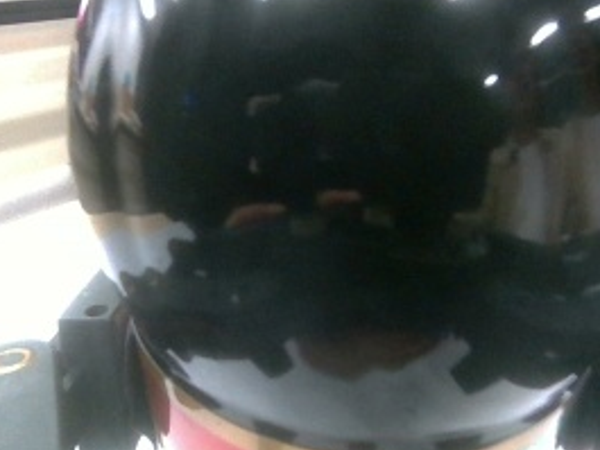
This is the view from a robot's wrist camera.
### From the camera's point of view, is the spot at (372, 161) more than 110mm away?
no

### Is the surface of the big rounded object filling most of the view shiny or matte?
Shiny

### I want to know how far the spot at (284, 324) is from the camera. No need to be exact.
From the viewpoint of this photo, the spot at (284, 324) is 52mm away.

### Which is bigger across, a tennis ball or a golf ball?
A tennis ball is bigger across than a golf ball.

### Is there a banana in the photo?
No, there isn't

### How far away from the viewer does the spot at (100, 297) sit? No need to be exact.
Measured from the camera, the spot at (100, 297) is 77mm away.

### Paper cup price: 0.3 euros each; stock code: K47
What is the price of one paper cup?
0.3 euros

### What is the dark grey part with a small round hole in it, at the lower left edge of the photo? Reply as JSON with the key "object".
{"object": "part of the gripper"}

